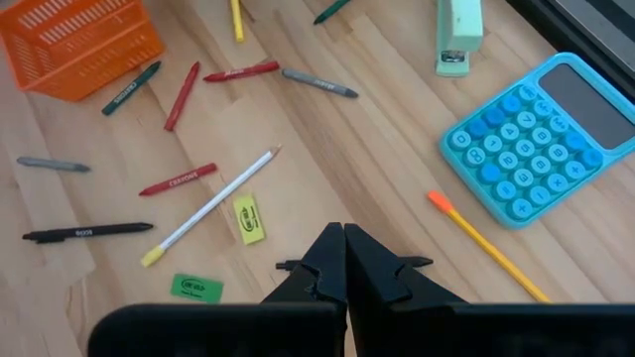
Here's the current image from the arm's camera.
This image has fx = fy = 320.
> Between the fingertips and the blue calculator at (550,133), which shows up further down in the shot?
the fingertips
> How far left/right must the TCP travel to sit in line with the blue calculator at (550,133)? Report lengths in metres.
right by 0.203 metres
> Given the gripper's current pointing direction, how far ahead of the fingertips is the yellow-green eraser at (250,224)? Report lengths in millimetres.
188 millimetres
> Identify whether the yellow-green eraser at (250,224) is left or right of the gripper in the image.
left
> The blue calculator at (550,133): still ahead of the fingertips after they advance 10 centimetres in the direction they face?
yep
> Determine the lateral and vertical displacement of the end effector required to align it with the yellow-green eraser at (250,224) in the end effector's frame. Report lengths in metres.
left by 0.074 metres, then down by 0.097 metres
